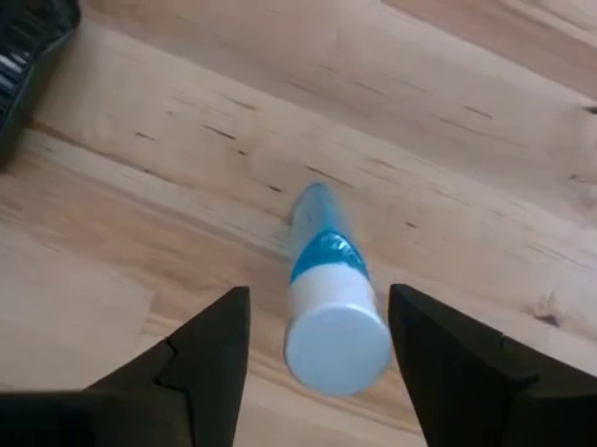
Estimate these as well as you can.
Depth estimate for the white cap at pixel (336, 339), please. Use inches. 3.3 in or so.
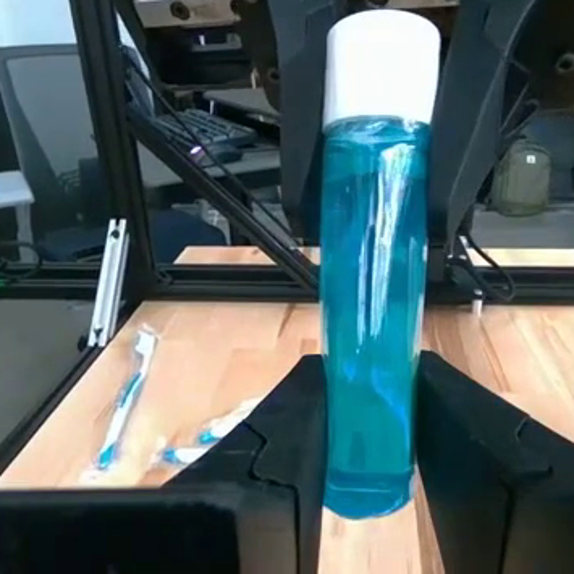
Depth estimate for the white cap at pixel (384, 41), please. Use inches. 3.7 in or so.
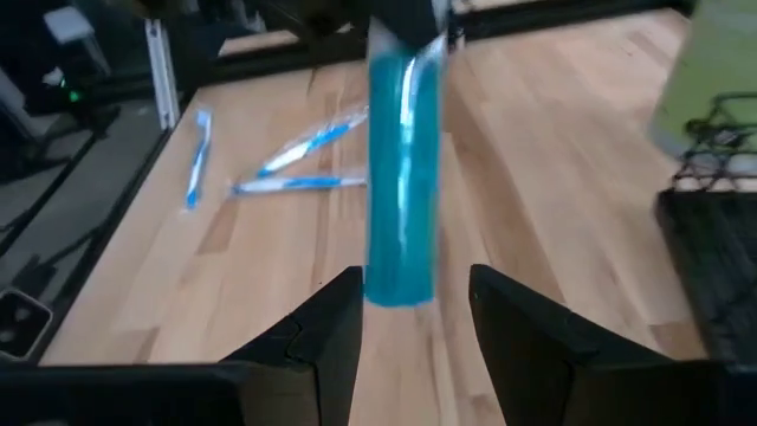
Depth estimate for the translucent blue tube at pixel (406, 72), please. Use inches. 4.0 in or so.
